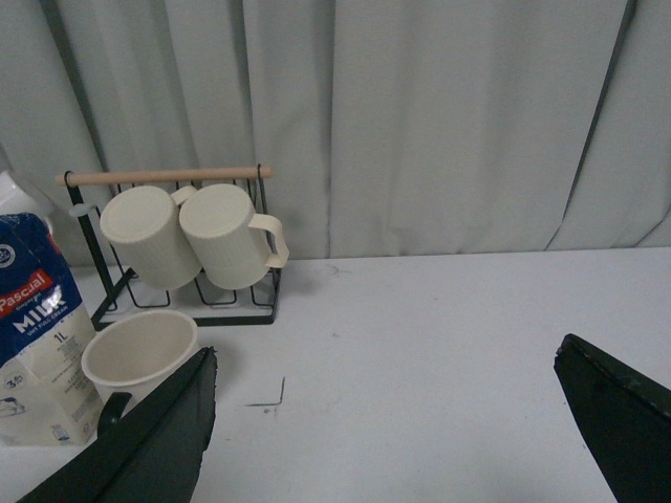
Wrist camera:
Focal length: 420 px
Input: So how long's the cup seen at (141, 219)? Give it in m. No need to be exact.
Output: That's around 0.12 metres.
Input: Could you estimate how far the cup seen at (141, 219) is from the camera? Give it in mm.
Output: The depth is 415 millimetres.
